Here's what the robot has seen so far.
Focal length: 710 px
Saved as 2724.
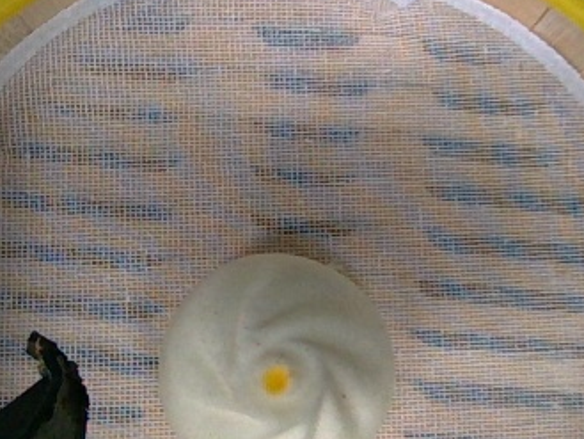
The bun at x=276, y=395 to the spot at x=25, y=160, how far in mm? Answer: 94
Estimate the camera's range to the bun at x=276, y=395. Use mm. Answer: 150
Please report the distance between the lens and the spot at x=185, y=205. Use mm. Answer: 192
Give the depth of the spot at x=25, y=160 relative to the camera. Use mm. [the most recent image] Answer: 189
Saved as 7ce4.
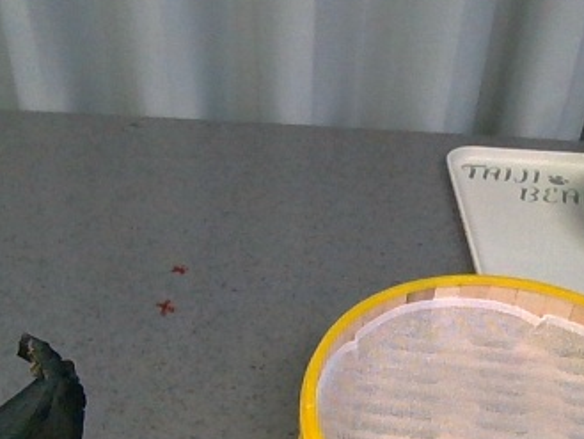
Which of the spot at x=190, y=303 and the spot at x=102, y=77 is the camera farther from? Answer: spot at x=102, y=77
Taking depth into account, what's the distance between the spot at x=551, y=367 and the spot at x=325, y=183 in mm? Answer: 314
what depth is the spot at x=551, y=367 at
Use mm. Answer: 422
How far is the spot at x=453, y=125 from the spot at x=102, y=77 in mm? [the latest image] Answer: 394
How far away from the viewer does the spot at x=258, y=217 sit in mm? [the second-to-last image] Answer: 193
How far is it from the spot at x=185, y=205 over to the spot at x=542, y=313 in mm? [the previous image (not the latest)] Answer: 101
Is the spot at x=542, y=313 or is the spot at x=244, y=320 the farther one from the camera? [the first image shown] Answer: spot at x=542, y=313
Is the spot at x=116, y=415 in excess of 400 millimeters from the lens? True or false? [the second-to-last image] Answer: false
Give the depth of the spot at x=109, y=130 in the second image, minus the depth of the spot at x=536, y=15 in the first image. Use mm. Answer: 611
